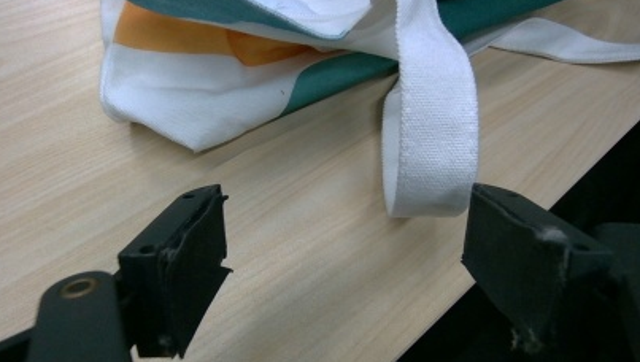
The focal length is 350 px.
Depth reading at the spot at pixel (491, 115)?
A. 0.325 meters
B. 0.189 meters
B

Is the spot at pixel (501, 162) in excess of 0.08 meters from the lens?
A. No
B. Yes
B

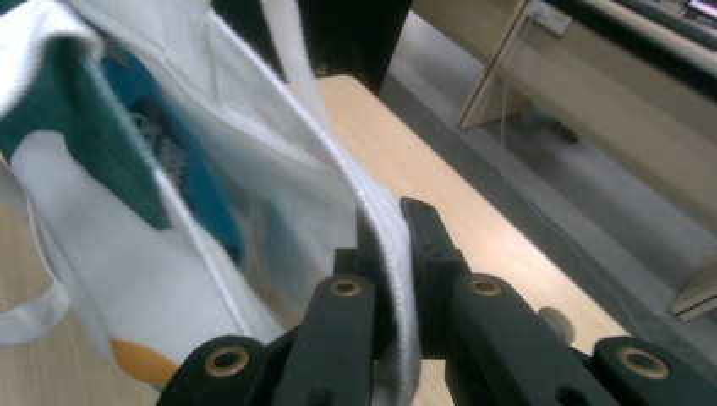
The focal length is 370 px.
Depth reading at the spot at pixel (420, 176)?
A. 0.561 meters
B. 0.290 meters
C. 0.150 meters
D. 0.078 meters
A

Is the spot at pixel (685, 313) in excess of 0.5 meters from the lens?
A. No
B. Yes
B

